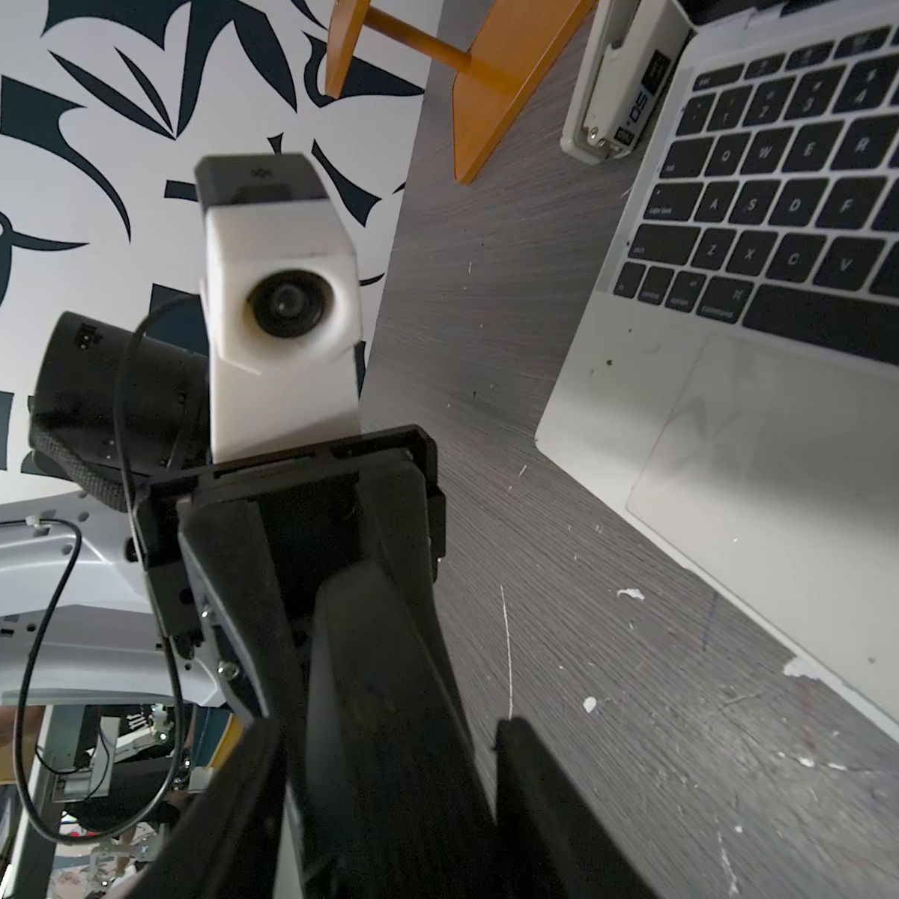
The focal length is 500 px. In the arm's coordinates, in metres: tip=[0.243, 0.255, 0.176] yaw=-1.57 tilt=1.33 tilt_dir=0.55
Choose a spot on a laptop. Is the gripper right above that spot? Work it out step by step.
Laptop: pixel (846, 401)
Going straight down, the gripper lands at: (877, 751)
Gap right in the picture ≈ 0.034 m (measured parallel to the ground, though from here the point appears left of the landing spot)
Gap up in the picture ≈ 0.099 m
Picture right, in the arm's axes = (cos(yaw), sin(yaw)) = (cos(-1.57), sin(-1.57)) = (0.001, -1.000)
Picture up, in the arm's axes = (-sin(yaw), cos(yaw)) = (1.000, 0.001)
Move = gap right × picture right + gap up × picture up = 0.034 × (0.001, -1.000) + 0.099 × (1.000, 0.001) = (0.099, -0.034) m
Goal = tip + move = (0.243, 0.255) + (0.099, -0.034) = (0.342, 0.221) m
Distance to move = √(0.099² + (-0.034)²) = 0.105 m
Lined up (within 0.02 m)? 0.105 ≥ 0.02, so no
